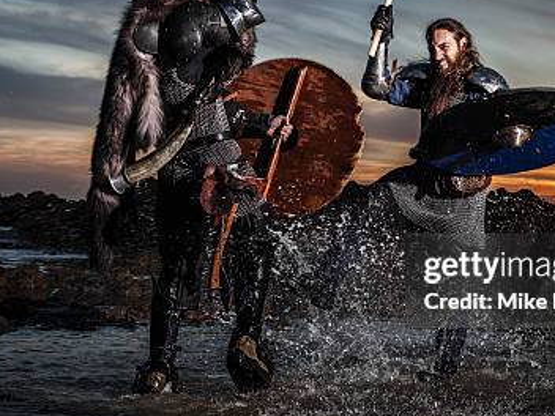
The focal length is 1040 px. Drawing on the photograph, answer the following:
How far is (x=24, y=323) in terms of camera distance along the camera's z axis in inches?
331

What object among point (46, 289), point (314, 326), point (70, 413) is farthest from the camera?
point (46, 289)

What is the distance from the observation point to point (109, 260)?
583 centimetres

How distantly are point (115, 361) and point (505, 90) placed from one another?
2.99 metres

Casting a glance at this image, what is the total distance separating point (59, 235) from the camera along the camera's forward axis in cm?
2316

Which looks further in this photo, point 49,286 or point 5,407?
point 49,286

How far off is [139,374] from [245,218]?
1000 mm

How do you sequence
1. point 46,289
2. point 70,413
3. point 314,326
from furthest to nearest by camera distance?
point 46,289
point 314,326
point 70,413

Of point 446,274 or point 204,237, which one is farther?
point 446,274

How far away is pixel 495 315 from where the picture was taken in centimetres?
1028

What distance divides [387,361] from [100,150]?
2.50 metres

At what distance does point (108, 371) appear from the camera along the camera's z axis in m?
6.40

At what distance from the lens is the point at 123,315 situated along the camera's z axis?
8.76m

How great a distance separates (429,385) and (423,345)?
1.75 metres

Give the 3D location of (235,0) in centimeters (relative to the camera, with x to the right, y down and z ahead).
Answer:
(-21, -107, 532)

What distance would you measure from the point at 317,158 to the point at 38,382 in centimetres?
203

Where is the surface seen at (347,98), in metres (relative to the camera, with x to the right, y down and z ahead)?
(0.41, -0.65, 6.10)

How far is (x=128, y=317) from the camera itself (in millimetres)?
8755

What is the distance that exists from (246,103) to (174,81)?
607 millimetres

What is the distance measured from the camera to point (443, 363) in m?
6.32

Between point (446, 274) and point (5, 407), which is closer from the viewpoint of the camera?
point (5, 407)

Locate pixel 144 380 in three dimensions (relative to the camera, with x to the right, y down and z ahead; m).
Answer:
(-0.70, 0.91, 5.55)

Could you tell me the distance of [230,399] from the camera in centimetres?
540
